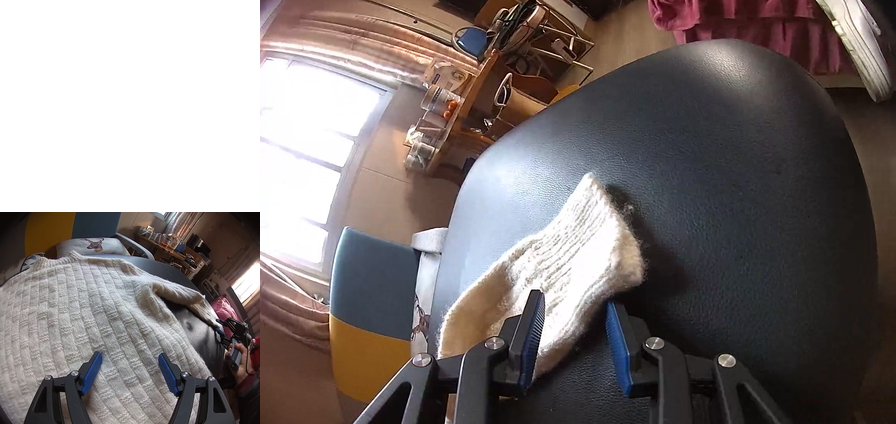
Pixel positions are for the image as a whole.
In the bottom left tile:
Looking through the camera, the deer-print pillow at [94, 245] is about 43.8 centimeters away.
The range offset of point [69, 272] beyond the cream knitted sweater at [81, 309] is 2.6 centimeters.
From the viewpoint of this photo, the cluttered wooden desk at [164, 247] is 75.6 centimeters away.
